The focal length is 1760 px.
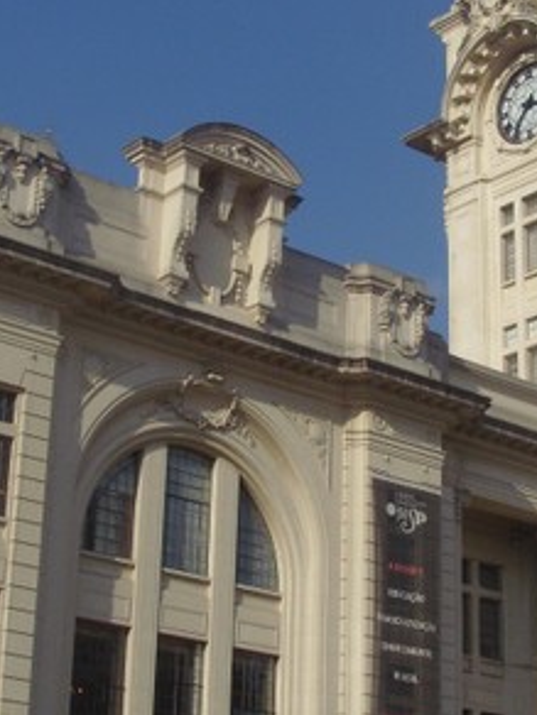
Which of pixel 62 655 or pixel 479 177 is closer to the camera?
pixel 62 655

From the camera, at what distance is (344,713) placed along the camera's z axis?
4193cm

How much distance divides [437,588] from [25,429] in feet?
40.4

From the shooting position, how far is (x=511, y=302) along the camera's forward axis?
55.9m

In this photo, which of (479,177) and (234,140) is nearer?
(234,140)

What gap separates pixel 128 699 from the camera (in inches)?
1528

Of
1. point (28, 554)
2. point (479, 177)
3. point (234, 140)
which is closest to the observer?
point (28, 554)

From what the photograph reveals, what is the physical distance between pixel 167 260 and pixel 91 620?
8.71 meters

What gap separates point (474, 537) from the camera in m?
49.6

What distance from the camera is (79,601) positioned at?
38661mm

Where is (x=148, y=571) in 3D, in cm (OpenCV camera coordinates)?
(-269, 481, 3993)

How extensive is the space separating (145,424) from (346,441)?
6.02 metres

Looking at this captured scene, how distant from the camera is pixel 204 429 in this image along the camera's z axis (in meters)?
42.1

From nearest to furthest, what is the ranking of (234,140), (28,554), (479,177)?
1. (28,554)
2. (234,140)
3. (479,177)

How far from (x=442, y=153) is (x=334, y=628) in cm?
2229

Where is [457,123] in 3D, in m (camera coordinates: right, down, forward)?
(6.33, -7.85, 58.78)

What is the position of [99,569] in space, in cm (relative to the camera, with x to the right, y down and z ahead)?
(-372, 467, 3931)

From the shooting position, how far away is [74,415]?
39299mm

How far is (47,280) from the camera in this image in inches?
1513

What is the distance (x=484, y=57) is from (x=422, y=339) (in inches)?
593

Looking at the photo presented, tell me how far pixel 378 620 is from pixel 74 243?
1159 centimetres

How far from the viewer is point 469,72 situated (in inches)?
2288

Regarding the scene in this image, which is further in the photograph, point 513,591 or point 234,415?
point 513,591
